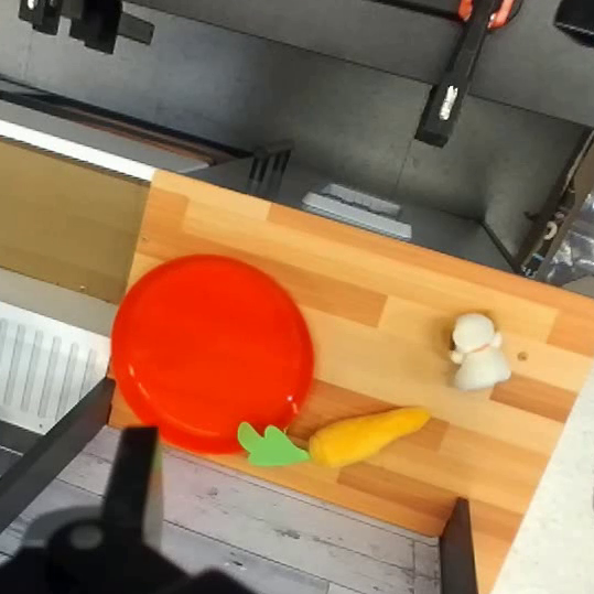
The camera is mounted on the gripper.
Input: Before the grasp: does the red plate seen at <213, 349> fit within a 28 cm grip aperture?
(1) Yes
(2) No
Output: (1)
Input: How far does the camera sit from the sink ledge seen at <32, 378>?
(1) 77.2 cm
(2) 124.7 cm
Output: (1)
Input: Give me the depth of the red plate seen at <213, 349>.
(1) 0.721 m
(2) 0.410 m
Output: (1)
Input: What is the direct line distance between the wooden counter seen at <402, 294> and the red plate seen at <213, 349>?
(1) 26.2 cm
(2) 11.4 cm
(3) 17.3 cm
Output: (3)
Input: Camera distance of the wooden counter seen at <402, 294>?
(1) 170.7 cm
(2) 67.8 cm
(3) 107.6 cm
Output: (2)
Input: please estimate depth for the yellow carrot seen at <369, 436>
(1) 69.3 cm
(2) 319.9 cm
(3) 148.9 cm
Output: (1)
